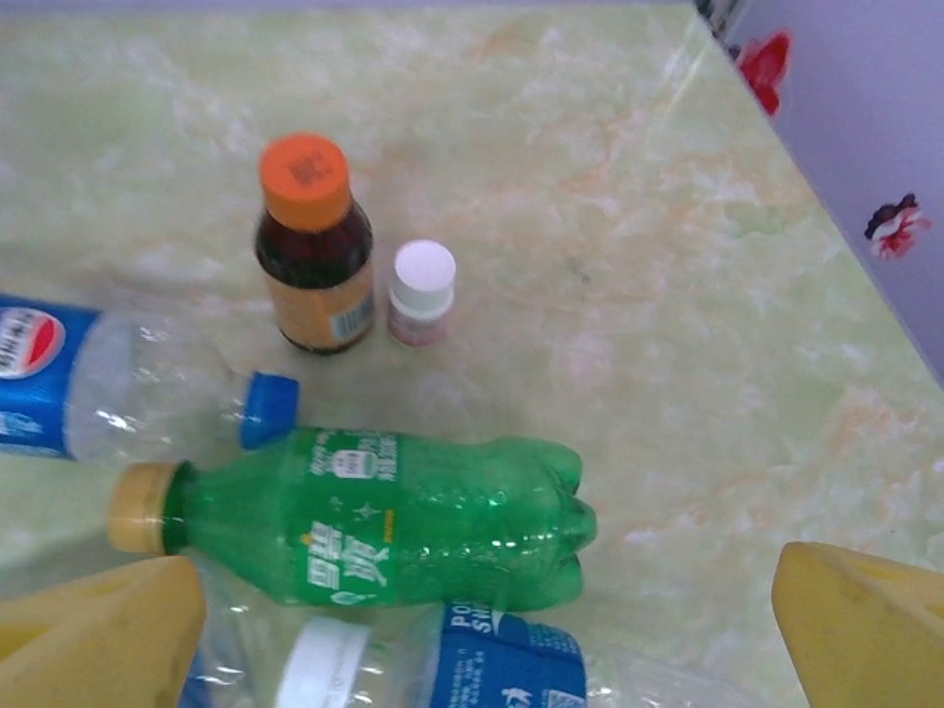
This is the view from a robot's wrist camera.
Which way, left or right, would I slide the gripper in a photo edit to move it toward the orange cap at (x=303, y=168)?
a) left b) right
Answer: a)
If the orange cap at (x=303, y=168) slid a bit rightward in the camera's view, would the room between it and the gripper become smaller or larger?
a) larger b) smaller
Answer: b)
